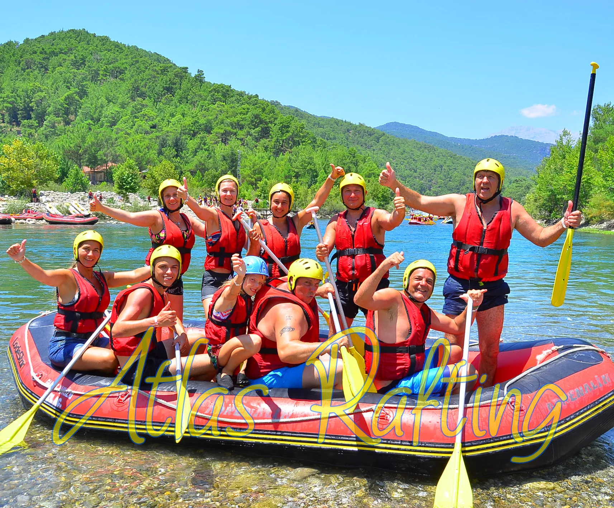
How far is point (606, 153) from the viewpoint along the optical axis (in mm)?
42688

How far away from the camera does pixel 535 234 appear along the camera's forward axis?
14.9 ft

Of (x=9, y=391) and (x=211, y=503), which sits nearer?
(x=211, y=503)

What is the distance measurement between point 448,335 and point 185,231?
9.42 ft

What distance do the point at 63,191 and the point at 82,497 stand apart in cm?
5088

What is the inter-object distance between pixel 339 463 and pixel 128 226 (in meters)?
36.5

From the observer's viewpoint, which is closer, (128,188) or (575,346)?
(575,346)

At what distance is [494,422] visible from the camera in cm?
399

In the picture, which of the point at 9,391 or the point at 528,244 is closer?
the point at 9,391

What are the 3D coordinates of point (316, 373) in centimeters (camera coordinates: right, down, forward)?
(8, 97, 442)

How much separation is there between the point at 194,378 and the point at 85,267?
1411mm

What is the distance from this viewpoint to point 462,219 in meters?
4.65

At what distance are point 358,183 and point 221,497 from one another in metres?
2.97

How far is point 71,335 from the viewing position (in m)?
4.99

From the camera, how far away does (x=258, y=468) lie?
4316 millimetres

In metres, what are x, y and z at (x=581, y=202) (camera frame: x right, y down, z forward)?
(22.16, -4.13, 44.16)

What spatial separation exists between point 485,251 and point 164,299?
2.71 meters

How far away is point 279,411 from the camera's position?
14.0 ft

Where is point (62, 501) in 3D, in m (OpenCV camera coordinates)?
(-1.71, 1.73, 3.84)

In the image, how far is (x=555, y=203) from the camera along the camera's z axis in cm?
4897

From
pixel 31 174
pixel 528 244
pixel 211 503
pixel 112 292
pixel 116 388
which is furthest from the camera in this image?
pixel 31 174

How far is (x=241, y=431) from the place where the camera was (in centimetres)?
433

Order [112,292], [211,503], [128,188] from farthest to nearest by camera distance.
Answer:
[128,188] > [112,292] > [211,503]
